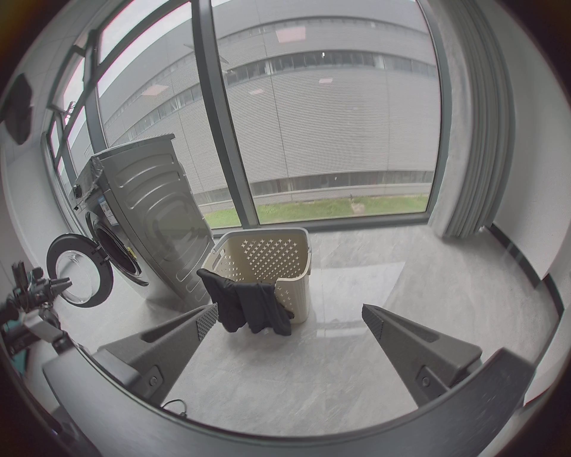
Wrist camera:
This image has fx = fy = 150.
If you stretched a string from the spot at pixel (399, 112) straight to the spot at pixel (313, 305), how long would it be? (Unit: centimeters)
123.8 centimeters

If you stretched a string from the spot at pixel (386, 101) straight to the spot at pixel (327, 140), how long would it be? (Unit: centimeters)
46.2 centimeters

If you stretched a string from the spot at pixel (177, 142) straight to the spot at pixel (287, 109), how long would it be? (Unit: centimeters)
81.5 centimeters

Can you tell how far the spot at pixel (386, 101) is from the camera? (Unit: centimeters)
66.6 centimeters

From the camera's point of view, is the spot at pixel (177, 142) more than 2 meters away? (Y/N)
N

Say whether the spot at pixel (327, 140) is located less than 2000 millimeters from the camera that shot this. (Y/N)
Y

